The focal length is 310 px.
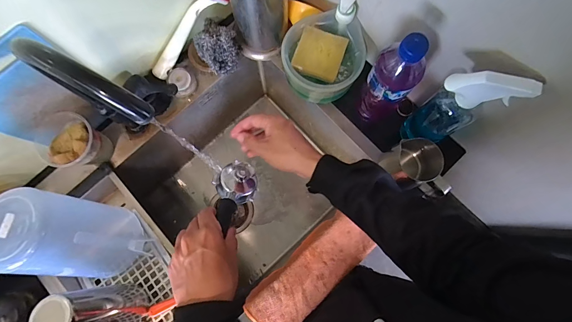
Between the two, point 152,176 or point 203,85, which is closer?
point 203,85

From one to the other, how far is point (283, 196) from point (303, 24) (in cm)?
40.4

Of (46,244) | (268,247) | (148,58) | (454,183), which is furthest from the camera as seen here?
(268,247)

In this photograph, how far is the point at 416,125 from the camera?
1.760 ft

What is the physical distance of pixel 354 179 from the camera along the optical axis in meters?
0.387

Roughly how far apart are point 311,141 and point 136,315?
0.509 metres

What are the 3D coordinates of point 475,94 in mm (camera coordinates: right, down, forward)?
(229, -80, 379)

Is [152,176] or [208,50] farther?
[152,176]

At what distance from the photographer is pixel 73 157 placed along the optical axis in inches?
19.68

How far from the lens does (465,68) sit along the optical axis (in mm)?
435

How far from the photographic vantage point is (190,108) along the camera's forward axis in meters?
0.627

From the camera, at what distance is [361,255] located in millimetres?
545

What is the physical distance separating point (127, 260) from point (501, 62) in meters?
0.657

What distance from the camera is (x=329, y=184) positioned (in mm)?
404

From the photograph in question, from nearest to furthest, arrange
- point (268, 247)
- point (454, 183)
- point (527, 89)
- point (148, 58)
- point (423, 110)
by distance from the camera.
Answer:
point (527, 89), point (423, 110), point (148, 58), point (454, 183), point (268, 247)

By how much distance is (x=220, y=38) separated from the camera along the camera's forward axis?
0.550 metres

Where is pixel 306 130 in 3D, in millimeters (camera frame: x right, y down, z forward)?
(50, -74, 765)

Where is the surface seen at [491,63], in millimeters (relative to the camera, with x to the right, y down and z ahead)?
(253, -120, 386)

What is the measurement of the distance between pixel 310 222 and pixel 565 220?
0.478 metres

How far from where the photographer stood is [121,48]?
0.515 m

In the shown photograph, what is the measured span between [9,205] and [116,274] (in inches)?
9.07

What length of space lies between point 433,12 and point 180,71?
42.6 centimetres

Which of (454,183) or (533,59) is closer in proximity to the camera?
(533,59)
